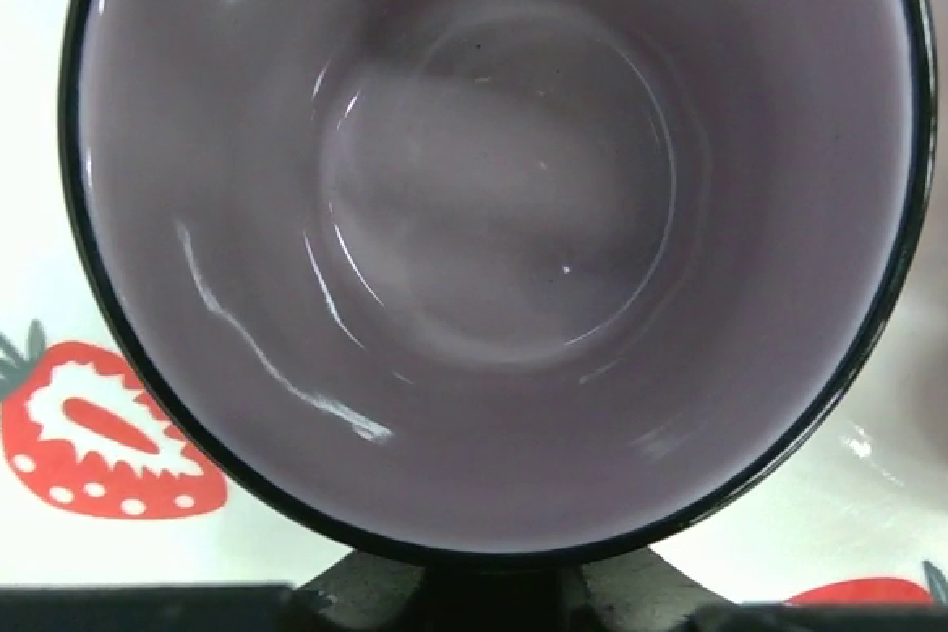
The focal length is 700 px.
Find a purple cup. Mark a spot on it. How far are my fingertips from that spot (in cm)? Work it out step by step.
Where the fingertips would meet: at (506, 469), depth: about 14.9 cm
Purple cup: at (496, 230), depth: about 14.0 cm
Forward = object depth - fingertip depth = 14.0 - 14.9 = -0.9 cm
Right of the fingertips: about -0.2 cm
Down from the fingertips: about -4.9 cm
Straight-line distance = sqrt(forward^2 + right^2 + down^2) = sqrt((-0.9)^2 + (-0.2)^2 + (-4.9)^2) = 5.0 cm
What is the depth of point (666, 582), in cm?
8.0
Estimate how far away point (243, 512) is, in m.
0.183
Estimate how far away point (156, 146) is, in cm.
8.7
